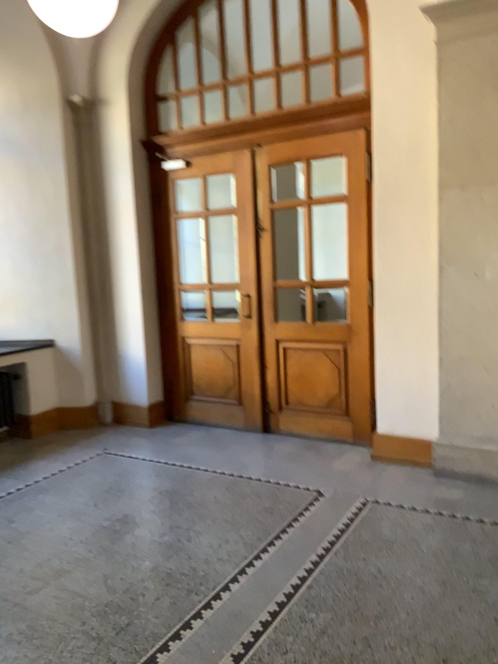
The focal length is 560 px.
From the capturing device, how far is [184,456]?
459 cm

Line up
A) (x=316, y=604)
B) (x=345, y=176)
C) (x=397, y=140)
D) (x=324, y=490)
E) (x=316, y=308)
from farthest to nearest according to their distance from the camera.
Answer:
(x=316, y=308) > (x=345, y=176) > (x=397, y=140) > (x=324, y=490) > (x=316, y=604)

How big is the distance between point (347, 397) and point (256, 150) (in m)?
2.31

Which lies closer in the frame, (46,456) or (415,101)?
(415,101)

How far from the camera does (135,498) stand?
3814mm

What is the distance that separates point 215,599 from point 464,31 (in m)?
3.73

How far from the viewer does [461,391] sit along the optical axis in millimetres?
3939

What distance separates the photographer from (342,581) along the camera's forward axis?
2736 mm

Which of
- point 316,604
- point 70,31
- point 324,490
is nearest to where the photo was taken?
point 316,604

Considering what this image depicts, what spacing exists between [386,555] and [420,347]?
67.7 inches

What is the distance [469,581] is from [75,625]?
1860mm

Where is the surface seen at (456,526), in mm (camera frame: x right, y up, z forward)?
(1210, -1171, 3223)

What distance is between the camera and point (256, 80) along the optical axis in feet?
16.1

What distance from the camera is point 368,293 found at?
448 cm

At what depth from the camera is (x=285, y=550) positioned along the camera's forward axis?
3061 mm

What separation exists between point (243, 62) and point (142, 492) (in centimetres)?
375

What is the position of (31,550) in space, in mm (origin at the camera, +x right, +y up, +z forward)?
(-1240, -1288, 3178)

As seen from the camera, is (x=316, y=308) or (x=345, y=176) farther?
(x=316, y=308)

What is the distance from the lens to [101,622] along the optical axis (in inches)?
99.3

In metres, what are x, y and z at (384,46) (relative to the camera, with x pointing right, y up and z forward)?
(0.99, 2.02, 4.04)

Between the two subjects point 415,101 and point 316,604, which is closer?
point 316,604

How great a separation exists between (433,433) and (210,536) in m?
1.89

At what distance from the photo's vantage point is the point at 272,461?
14.4 feet
